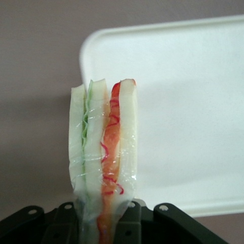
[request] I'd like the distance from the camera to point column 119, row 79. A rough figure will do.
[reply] approximately 25 centimetres
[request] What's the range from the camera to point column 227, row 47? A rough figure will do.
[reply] approximately 24 centimetres
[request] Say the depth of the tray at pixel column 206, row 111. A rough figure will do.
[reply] approximately 26 centimetres
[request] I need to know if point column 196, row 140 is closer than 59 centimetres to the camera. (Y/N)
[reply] Y
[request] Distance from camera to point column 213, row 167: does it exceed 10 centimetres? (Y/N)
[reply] Y
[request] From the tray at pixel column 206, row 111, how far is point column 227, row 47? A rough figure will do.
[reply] approximately 8 centimetres
